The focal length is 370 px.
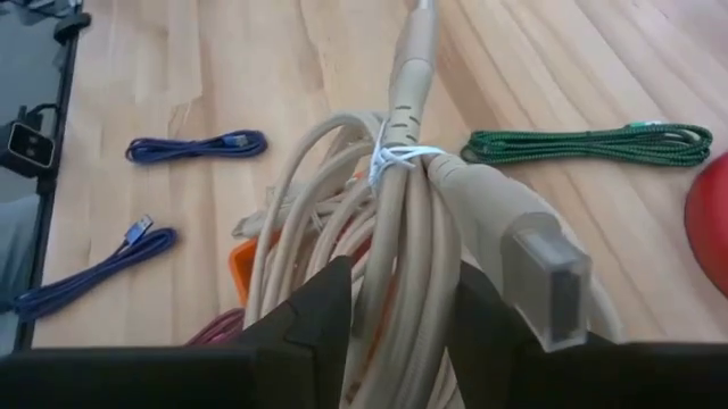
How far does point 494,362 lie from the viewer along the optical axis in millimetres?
71

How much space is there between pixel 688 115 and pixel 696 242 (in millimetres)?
108

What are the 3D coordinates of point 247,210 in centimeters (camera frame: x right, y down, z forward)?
(-10.7, 0.3, 34.6)

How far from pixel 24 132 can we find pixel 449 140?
463mm

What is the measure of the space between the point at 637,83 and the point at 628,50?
1.42 inches

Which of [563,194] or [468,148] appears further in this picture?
[468,148]

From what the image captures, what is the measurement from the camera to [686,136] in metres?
0.27

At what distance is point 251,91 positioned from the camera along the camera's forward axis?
0.41 meters

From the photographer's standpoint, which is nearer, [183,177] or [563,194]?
[563,194]

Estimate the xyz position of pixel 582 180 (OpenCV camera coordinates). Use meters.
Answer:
(0.172, -0.021, 0.284)

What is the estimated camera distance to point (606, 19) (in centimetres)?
33.5

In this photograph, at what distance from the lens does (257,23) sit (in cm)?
45.3

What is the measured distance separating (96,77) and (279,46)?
0.882 ft

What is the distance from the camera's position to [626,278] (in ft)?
0.82

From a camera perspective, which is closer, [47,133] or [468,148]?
[468,148]

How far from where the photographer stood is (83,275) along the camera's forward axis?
352mm

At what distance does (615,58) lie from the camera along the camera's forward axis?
318 millimetres
